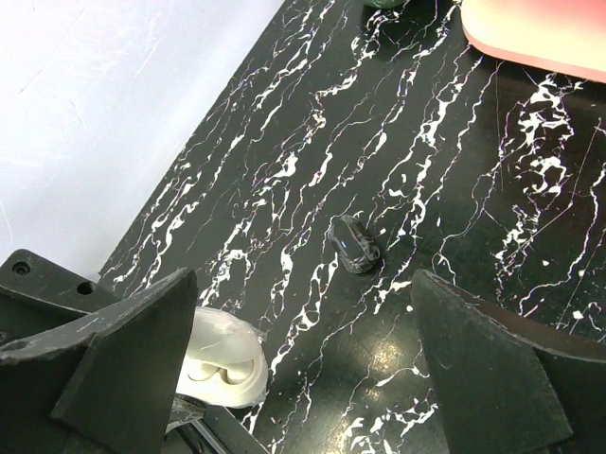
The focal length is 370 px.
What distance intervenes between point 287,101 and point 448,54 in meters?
0.23

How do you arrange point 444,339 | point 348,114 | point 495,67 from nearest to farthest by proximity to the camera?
point 444,339, point 495,67, point 348,114

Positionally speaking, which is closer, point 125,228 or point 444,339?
point 444,339

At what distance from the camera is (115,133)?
596 mm

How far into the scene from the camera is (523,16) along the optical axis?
403mm

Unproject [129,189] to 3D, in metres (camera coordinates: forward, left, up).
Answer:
(0.642, 0.309, 0.072)

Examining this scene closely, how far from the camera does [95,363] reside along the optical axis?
0.08 meters

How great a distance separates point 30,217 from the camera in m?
0.55

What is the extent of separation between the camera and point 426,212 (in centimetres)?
39.4

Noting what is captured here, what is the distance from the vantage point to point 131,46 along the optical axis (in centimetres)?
56.5

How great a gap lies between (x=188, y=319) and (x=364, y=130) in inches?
15.60

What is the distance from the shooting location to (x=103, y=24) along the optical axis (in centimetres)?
52.9

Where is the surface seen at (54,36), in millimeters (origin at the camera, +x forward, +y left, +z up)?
(495, 341, 263)

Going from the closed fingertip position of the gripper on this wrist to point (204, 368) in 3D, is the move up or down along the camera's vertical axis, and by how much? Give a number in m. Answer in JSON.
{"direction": "down", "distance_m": 0.034}

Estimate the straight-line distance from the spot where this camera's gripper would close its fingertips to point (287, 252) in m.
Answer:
0.31

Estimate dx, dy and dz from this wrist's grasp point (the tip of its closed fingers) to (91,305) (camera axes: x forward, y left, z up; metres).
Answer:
(0.036, 0.107, -0.018)

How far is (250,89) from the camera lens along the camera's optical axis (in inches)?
24.56

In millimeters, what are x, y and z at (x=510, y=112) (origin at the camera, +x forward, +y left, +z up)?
(397, -220, 129)

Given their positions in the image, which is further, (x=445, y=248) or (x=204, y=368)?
(x=445, y=248)

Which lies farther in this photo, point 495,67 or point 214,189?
point 214,189

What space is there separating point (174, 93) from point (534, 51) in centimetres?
53.5

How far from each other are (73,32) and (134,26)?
0.09 metres

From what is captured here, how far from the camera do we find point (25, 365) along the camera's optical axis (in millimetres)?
61

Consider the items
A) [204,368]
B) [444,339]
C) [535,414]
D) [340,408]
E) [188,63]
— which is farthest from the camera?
[188,63]

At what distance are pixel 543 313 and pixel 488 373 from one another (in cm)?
27.6

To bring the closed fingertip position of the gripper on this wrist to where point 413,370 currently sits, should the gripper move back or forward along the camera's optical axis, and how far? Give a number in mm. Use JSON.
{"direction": "forward", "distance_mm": 190}

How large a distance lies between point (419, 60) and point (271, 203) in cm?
27.2
